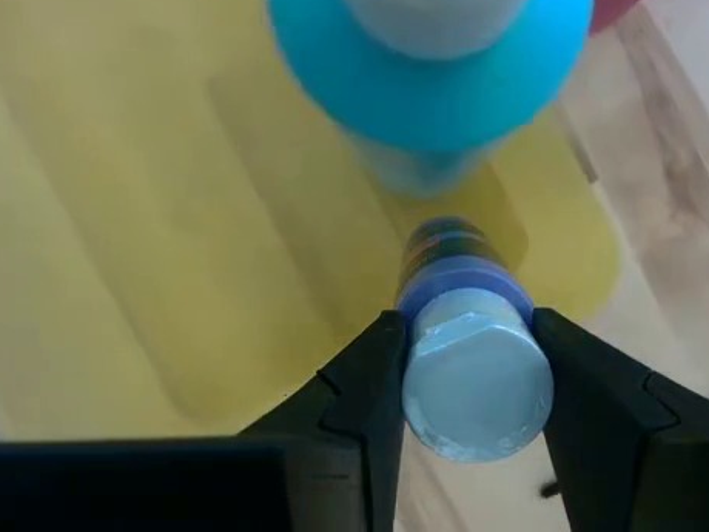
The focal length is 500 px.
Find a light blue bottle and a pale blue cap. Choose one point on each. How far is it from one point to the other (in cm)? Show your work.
Light blue bottle: at (433, 54), depth ≈ 6.9 cm
Pale blue cap: at (470, 381), depth ≈ 8.4 cm
Offset across the image ≈ 4.9 cm
Depth offset = 8.4 - 6.9 = 1.5 cm
Straight-line distance = sqrt(offset across the image^2 + depth offset^2) = sqrt(4.9^2 + 1.5^2) = 5.1 cm
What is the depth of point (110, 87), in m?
0.206
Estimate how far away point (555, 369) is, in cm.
9.0
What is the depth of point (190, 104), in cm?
20.7
